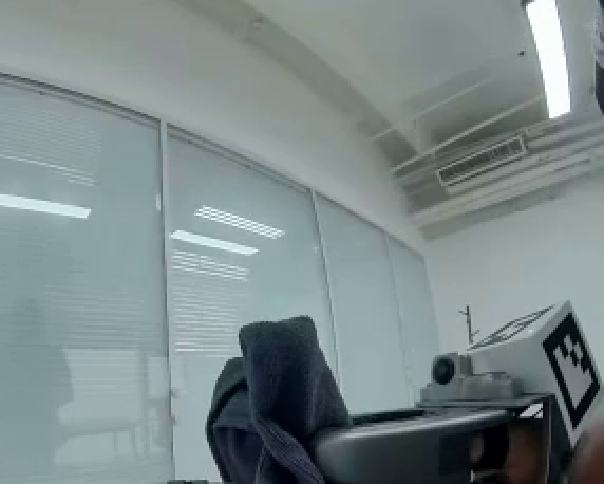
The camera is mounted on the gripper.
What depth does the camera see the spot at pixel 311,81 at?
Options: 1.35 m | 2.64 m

2.64 m

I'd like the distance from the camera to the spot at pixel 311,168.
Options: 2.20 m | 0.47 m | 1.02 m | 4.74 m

2.20 m

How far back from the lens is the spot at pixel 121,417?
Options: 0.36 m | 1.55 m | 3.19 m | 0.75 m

0.75 m

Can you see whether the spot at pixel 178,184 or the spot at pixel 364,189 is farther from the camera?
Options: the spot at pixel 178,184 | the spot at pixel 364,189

the spot at pixel 364,189

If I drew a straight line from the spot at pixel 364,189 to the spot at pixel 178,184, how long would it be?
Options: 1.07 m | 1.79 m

1.79 m

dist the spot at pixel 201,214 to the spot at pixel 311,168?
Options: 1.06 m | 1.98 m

1.06 m

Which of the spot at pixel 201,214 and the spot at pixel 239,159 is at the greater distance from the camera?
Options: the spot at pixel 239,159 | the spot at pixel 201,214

the spot at pixel 239,159

